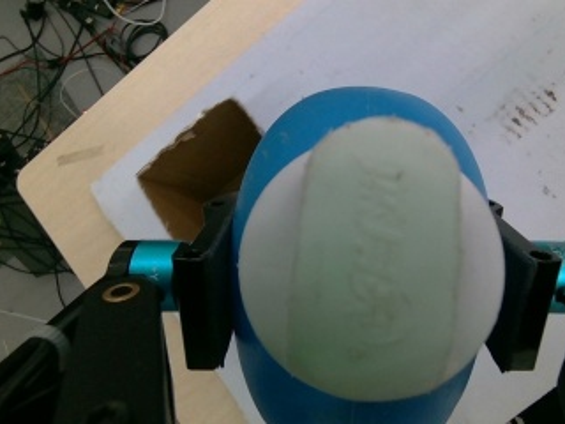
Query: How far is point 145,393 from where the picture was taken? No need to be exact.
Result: 2 in
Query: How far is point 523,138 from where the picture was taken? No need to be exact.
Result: 15 in
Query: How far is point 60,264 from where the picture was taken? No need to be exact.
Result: 50 in
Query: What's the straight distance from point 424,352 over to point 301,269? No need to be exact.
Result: 1 in
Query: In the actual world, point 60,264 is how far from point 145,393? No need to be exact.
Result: 56 in
